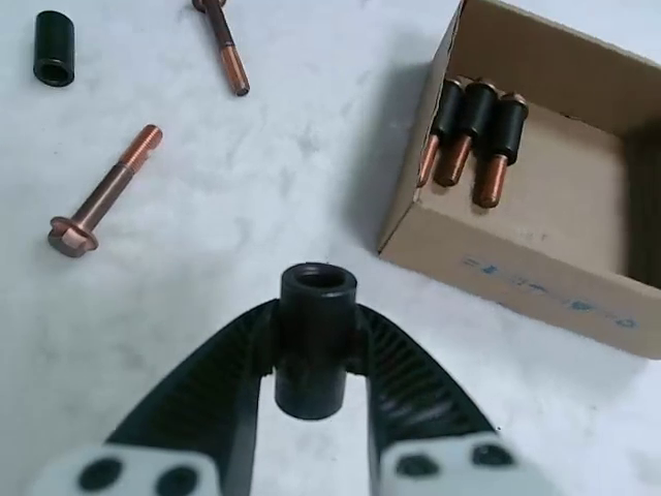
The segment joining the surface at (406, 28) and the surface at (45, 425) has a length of 0.301 m.
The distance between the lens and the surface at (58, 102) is 0.240 m.
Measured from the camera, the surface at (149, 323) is 0.198 m away.
